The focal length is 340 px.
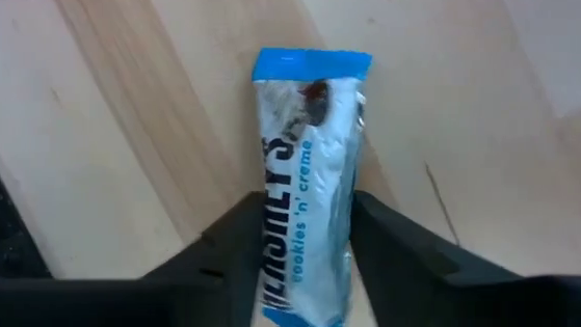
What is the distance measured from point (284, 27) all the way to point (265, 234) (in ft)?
0.186

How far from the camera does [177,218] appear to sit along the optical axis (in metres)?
0.114

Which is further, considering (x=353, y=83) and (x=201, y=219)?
(x=201, y=219)

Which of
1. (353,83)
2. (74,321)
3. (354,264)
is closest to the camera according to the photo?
(74,321)

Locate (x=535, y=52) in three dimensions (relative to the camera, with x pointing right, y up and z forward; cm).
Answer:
(5.9, 2.7, 8.1)

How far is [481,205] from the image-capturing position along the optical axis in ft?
0.301

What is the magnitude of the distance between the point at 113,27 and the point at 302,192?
82 millimetres

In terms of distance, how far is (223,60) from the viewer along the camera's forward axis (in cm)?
9.9

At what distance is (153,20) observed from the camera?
4.01 inches

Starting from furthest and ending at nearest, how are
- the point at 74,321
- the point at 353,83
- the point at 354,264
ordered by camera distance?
the point at 354,264 → the point at 353,83 → the point at 74,321

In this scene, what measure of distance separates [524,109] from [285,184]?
0.062 metres

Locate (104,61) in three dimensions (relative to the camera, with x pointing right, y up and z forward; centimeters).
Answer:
(-6.1, 3.4, 10.9)

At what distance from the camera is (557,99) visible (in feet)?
0.271

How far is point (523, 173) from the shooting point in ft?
0.288

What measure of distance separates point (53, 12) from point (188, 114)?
5.9 cm

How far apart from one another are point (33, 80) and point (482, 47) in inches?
5.64

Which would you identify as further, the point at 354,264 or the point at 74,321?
the point at 354,264

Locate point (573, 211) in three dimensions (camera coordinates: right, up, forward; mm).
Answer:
(72, -12, 87)

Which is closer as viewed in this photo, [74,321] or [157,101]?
[74,321]

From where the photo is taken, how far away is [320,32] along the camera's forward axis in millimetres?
92

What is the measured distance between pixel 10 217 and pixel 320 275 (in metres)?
0.128

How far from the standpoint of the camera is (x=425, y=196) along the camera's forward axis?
0.094 meters

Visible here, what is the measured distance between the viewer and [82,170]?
12.0cm
